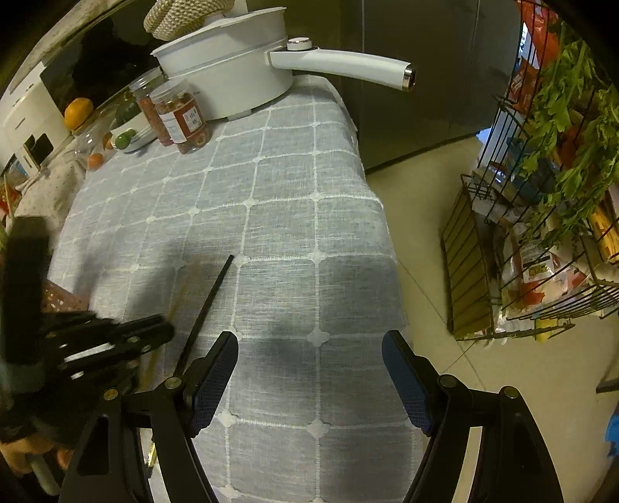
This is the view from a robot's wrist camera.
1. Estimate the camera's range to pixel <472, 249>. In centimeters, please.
Approx. 33.9 cm.
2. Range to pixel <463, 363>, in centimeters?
Approx. 42.8 cm.
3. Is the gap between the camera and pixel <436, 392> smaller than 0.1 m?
Yes.
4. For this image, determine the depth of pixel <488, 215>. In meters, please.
Approx. 0.293 m.
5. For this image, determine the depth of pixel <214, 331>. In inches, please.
Approx. 7.4 in.
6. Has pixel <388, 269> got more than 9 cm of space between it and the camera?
Yes.
